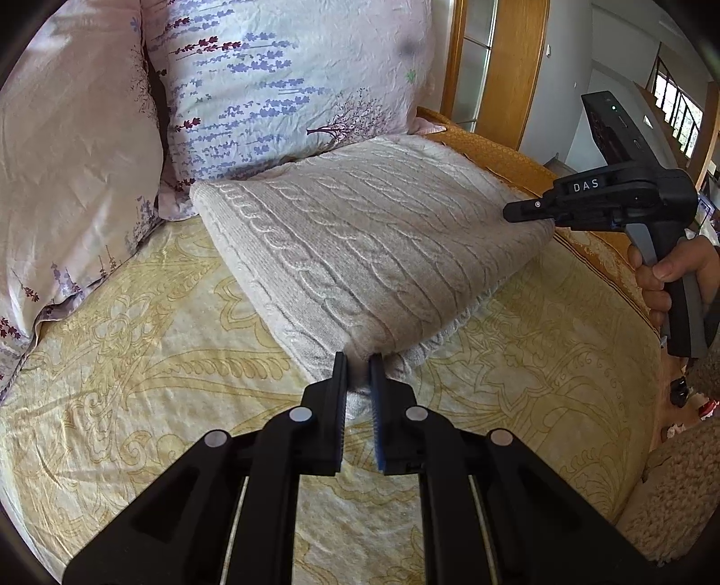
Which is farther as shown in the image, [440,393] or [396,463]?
[440,393]

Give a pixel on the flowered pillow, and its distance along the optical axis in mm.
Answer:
(278, 76), 205 mm

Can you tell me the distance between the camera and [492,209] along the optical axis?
204 mm

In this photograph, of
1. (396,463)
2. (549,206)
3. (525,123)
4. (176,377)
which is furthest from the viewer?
(525,123)

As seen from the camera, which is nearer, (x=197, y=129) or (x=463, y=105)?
(x=197, y=129)

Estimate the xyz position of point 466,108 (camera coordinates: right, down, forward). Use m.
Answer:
(0.611, -1.048, 1.204)

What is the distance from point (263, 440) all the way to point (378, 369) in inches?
2.14

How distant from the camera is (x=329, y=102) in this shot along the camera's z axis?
25.7 centimetres

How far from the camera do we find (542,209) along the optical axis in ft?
0.584

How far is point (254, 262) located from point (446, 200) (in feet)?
0.463

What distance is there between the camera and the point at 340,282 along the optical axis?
133 mm

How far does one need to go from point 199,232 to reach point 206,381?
0.156 metres

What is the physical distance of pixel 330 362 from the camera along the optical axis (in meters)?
0.116

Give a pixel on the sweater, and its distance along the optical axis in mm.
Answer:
[360,244], 146 mm

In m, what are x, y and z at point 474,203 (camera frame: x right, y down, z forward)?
(0.093, -0.073, 0.197)

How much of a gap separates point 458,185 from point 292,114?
0.189m

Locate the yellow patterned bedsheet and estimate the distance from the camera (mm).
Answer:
[136, 360], 146 mm

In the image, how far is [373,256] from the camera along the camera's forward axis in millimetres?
142

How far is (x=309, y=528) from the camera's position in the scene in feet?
0.320

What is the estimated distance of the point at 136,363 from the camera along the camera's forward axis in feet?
0.472
